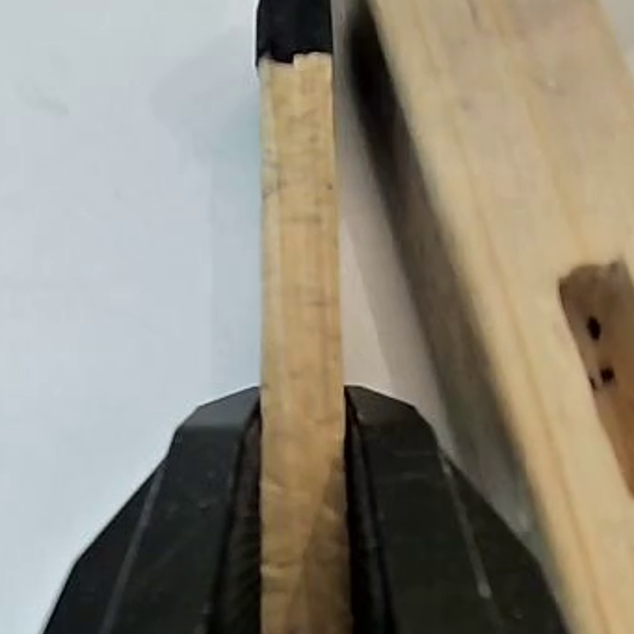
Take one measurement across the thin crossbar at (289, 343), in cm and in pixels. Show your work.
Physical span ≈ 1.1 cm
Edges: (260, 345), (340, 342)
Apparent span = √((340 − 260)² + (345 − 342)²) = 80 px
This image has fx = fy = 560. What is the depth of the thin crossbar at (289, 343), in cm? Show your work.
Distance from the camera = focal length × physical span / apparent span = 560 × 1.1 / 80 = 7.7 cm
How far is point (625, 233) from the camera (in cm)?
8.3
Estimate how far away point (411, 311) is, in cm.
10.6
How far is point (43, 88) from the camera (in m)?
0.117
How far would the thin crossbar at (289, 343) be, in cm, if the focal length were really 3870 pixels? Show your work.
Distance from the camera = focal length × physical span / apparent span = 3870 × 1.1 / 80 = 53.2 cm
